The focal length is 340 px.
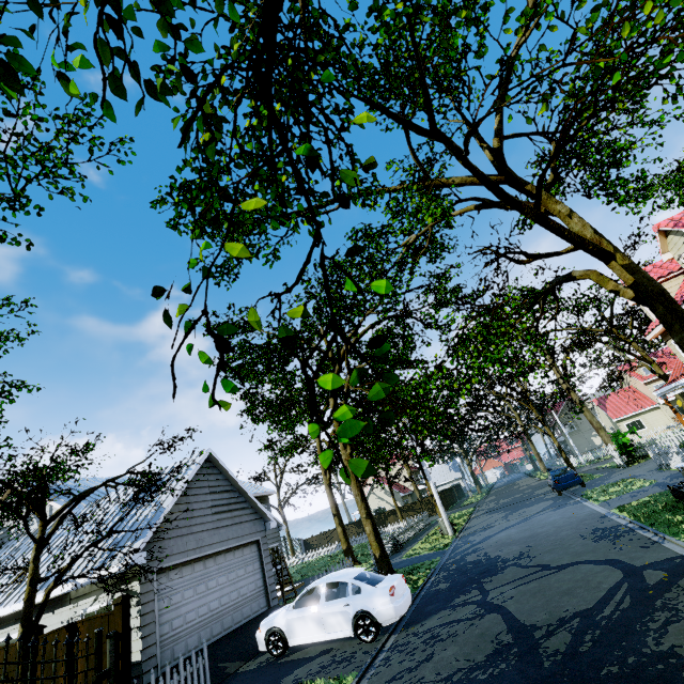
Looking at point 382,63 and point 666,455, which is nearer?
point 382,63

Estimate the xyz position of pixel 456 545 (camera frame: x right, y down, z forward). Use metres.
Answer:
(5.89, 10.44, 17.53)

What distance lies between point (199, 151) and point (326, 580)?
1067cm

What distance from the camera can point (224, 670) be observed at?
30.5ft

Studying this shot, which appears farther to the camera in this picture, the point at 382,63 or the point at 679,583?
the point at 382,63

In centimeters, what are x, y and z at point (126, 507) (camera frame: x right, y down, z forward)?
(-817, 626, 1297)

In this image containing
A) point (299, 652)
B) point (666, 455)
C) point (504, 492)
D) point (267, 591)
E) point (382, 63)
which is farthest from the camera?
point (504, 492)

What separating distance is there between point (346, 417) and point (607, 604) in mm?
8257

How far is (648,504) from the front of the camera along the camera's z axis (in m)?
11.9

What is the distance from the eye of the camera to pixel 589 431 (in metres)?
59.5

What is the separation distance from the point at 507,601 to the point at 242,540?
980 centimetres

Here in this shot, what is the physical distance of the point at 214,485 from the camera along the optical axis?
13641 millimetres

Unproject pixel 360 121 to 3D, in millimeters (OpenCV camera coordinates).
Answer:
(107, -1267, 1964)

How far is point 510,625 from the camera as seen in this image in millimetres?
6812

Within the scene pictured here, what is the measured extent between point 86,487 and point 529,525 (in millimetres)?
23809

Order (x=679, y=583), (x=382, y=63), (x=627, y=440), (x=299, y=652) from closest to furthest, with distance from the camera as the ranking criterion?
(x=679, y=583) < (x=382, y=63) < (x=299, y=652) < (x=627, y=440)

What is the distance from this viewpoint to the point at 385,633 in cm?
880

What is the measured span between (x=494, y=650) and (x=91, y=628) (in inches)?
334

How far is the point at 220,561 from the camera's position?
12477mm

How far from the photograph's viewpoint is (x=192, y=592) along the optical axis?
11.0 meters

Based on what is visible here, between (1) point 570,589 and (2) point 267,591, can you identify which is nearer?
(1) point 570,589

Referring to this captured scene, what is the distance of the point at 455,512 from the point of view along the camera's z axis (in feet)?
120

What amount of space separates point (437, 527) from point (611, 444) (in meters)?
29.3
